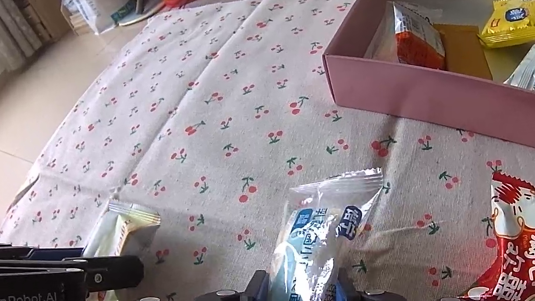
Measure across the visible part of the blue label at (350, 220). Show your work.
True size ≈ 1.3 cm
Endpoints: (344, 236), (356, 206)
Apparent size = √((356 − 344)² + (236 − 206)²) = 32 px
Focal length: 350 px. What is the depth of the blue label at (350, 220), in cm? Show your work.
Distance from the camera = focal length × true size / apparent size = 350 × 1.3 / 32 = 14.2 cm
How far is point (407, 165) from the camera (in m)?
0.205
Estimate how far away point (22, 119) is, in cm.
123.9
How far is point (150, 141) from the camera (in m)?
0.279
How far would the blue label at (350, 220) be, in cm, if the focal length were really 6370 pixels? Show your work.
Distance from the camera = focal length × true size / apparent size = 6370 × 1.3 / 32 = 258.8 cm
